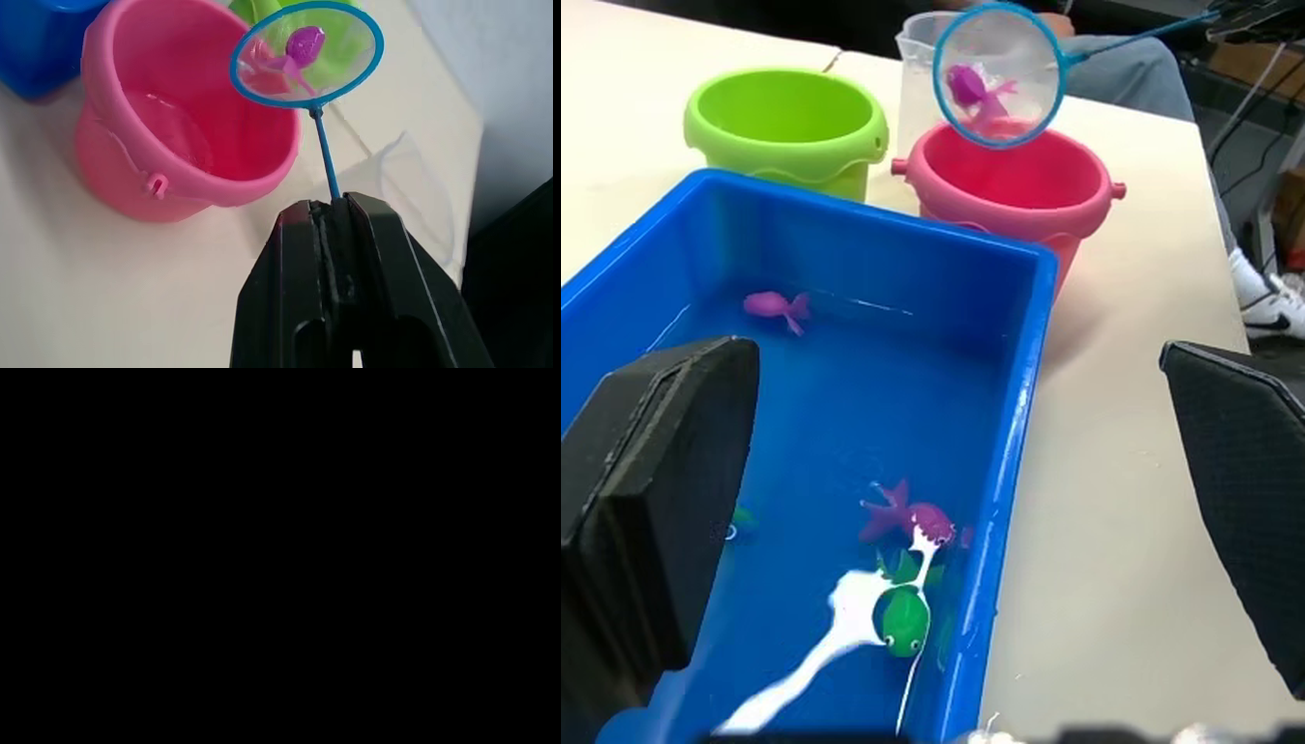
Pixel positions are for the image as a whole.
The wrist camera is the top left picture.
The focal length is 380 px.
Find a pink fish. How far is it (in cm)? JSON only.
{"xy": [303, 45], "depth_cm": 18.4}
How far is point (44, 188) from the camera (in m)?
0.214
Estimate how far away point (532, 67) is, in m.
0.706
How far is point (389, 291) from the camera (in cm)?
6.1
